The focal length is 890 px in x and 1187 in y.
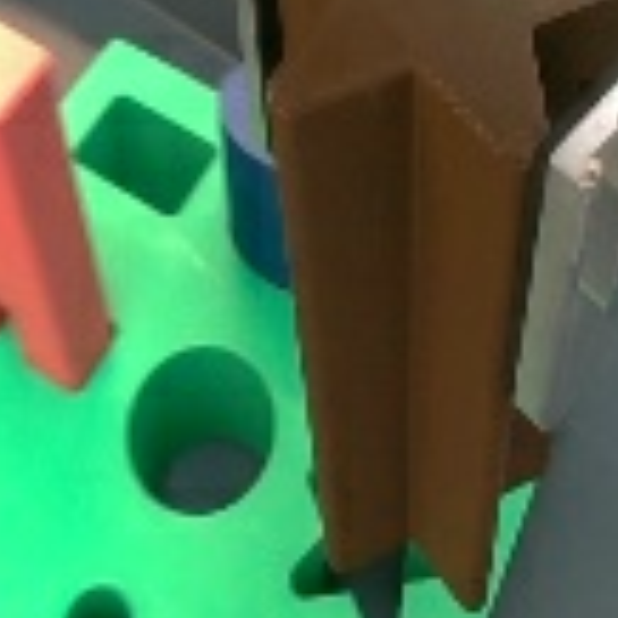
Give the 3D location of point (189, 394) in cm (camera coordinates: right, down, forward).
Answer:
(-4.6, 2.5, 34.7)

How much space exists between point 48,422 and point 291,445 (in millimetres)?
86

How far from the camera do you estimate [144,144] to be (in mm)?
407

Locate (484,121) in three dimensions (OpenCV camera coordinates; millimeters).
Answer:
(22, -17, 110)

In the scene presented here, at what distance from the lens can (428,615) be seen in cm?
28.3

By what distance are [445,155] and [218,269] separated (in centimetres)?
23.7

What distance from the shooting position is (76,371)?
316mm

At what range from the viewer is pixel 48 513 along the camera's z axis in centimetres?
30.1

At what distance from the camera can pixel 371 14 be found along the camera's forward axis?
0.12m

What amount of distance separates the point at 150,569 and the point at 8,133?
0.11m

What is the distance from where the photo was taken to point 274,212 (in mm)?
319

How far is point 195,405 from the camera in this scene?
35.2 centimetres

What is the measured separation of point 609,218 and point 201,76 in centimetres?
38.7

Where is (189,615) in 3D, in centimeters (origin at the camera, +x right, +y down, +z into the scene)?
(-3.8, 7.4, 28.4)

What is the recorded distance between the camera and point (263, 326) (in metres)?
0.34

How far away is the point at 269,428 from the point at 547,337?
0.22 meters

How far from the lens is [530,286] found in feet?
0.39

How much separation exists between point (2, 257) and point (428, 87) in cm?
20.4
